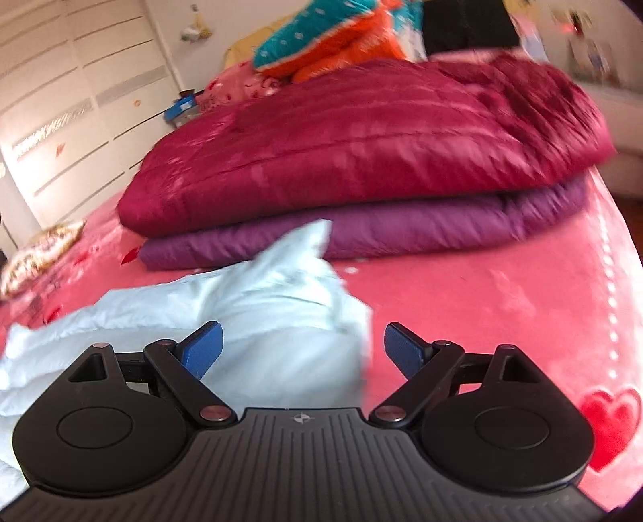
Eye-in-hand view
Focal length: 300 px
(1) Where along the depth axis is the point at (396, 275), counting from the camera in mm? Answer in JSON.
Solution: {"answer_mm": 196}
(2) Camera-to-point at (491, 375) range in mm? Answer in JSON.
Solution: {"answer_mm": 68}
(3) If you measured straight from the point at (396, 275) to the point at (257, 219) with a ruler, what would you get in mm? Answer in JSON.
Solution: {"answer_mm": 113}
(4) What's the camera's distance to the point at (420, 54) in mm? Answer in JSON.
Solution: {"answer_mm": 693}
